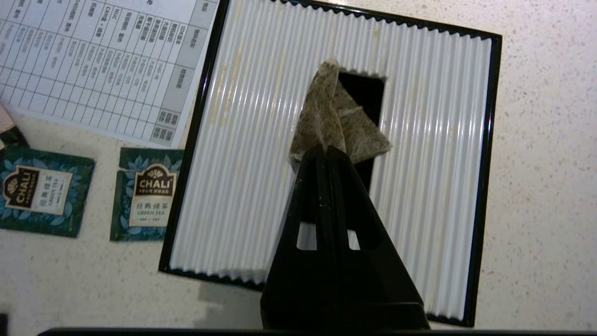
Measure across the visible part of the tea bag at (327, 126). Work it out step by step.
True span ≈ 3.8 cm
Opposite edges: (289, 152), (358, 105)
Span in pixels = √((358 − 289)² + (152 − 105)²) = 83 px
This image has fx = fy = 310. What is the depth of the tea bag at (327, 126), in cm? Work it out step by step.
Depth = focal length × true span / span in pixels = 310 × 3.8 / 83 = 14.2 cm
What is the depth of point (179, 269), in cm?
13.1
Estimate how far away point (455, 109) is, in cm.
14.1
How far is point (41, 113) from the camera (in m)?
0.290
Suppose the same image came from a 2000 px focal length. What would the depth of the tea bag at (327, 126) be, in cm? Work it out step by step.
Depth = focal length × true span / span in pixels = 2000 × 3.8 / 83 = 91.6 cm
